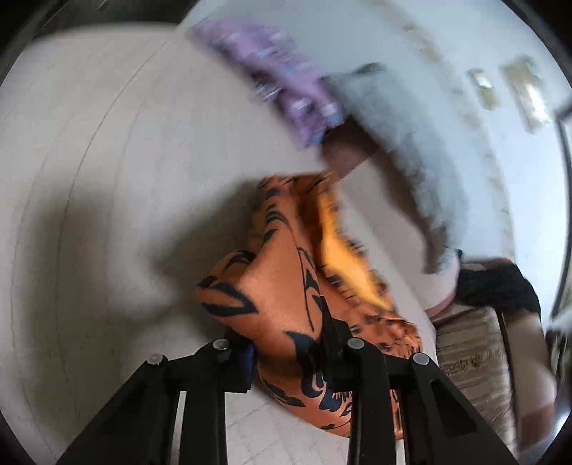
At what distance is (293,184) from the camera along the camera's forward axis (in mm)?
207

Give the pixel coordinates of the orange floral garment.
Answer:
(286, 286)

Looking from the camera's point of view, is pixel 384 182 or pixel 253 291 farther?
pixel 384 182

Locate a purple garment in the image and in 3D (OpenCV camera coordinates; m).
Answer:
(286,86), at (0.005, -0.312, 0.346)

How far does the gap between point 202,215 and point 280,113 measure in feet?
1.152

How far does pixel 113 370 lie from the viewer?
2.97 inches

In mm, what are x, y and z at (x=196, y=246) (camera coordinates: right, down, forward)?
(-65, -1, 155)

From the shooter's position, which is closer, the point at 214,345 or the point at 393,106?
the point at 214,345

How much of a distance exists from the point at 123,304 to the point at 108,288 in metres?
0.013

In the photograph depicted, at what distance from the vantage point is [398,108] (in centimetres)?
38.5

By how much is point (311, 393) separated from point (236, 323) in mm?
57

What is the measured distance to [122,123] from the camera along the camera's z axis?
13.7 cm

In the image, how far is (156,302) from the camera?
0.114 m

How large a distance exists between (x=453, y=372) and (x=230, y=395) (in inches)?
35.97

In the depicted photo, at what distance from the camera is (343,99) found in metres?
0.383

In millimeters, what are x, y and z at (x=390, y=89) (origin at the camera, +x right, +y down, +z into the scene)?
(289, -427, 432)

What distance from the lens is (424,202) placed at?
0.456 m

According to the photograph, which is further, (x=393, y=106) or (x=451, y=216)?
(x=451, y=216)

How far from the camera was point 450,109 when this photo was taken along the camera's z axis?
0.520m

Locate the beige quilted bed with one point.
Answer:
(89, 179)
